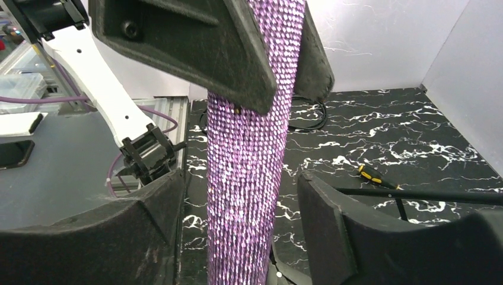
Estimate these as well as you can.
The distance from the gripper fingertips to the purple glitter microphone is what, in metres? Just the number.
0.046
